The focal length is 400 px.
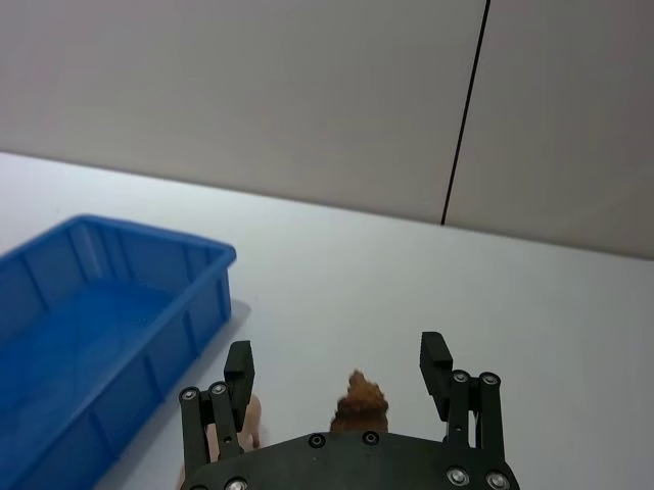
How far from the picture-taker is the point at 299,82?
1.640ft

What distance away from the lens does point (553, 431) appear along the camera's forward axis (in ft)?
0.94

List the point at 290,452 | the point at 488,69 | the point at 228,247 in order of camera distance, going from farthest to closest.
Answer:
the point at 488,69 > the point at 228,247 > the point at 290,452

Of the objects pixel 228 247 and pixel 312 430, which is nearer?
pixel 312 430

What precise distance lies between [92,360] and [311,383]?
0.18m

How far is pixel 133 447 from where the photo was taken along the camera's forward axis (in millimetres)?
268

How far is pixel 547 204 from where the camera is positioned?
19.10 inches

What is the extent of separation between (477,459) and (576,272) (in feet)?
1.36

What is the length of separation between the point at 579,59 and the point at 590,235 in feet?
0.68

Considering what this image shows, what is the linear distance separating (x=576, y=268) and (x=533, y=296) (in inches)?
3.24

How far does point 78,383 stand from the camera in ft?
1.01

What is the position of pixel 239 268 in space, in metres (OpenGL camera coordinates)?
(-0.094, -0.026, -0.444)

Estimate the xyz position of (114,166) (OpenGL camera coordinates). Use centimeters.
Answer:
(-34.3, 12.9, -65.4)

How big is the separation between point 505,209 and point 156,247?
0.41 metres

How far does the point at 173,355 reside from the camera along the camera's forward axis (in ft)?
0.97

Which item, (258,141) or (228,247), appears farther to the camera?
(258,141)

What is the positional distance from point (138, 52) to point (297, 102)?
0.23 m

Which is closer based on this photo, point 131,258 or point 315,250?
point 131,258

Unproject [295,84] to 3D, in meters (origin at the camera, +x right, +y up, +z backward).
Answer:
(-0.036, 0.202, -0.503)

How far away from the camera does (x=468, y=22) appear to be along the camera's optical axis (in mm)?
415

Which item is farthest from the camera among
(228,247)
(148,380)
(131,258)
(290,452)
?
(131,258)

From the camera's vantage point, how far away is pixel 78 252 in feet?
1.28

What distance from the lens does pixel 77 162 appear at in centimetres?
67.0
